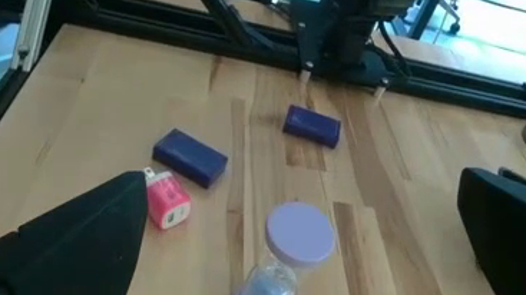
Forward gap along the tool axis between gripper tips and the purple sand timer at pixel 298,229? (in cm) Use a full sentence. The forward distance from the fingertips along the approach axis to the purple sand timer at pixel 298,229 is 14.6 cm.
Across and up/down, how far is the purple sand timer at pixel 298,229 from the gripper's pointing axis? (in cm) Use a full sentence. Aligning the claw with the purple sand timer at pixel 298,229 in the gripper frame takes 0.7 cm to the right and 11.7 cm down.
